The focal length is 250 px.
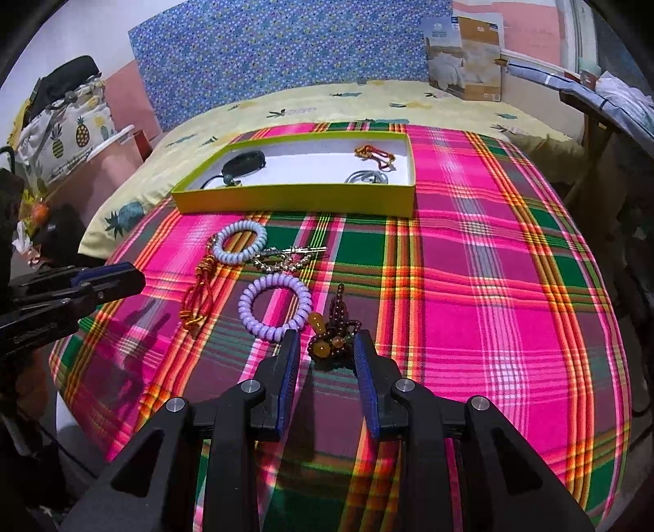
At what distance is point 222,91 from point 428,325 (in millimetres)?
1591

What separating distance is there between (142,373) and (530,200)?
42.9cm

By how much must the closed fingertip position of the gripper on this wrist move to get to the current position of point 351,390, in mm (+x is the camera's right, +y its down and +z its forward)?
(14, 28, 0)

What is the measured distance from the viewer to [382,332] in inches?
5.96

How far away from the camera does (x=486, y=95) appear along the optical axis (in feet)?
3.034

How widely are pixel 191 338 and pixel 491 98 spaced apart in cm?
167.6

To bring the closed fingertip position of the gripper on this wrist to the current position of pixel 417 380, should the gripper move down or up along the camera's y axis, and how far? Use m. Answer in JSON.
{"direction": "down", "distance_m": 0.023}

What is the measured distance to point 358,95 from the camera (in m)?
0.981

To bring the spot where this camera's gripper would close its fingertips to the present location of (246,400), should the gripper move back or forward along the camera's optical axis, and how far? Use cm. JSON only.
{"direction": "back", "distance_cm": 5.9}

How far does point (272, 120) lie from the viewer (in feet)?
2.620

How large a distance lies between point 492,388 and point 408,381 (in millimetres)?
84

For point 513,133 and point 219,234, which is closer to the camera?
point 219,234

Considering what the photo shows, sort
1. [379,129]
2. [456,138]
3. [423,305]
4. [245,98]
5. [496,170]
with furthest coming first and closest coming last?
[245,98]
[379,129]
[456,138]
[496,170]
[423,305]

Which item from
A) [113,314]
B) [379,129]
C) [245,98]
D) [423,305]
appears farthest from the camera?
[245,98]

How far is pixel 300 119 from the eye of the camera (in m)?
0.759

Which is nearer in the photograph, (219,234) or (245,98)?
(219,234)

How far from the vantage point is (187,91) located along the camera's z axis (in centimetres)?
101.9

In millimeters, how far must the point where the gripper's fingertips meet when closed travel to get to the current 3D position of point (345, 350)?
11

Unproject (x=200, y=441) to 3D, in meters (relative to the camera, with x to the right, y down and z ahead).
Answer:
(-0.042, 0.056, 0.063)

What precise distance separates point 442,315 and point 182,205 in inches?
11.93

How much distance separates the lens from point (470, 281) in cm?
16.6

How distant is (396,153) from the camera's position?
0.305 meters

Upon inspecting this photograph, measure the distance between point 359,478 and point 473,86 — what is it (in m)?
1.587

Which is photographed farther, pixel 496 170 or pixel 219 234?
pixel 496 170

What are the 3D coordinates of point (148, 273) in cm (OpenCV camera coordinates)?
(-18.7, -0.1, 21.7)

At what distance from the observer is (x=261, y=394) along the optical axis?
7.4 cm

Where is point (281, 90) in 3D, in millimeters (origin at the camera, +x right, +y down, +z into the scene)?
(-253, -1065, 1160)
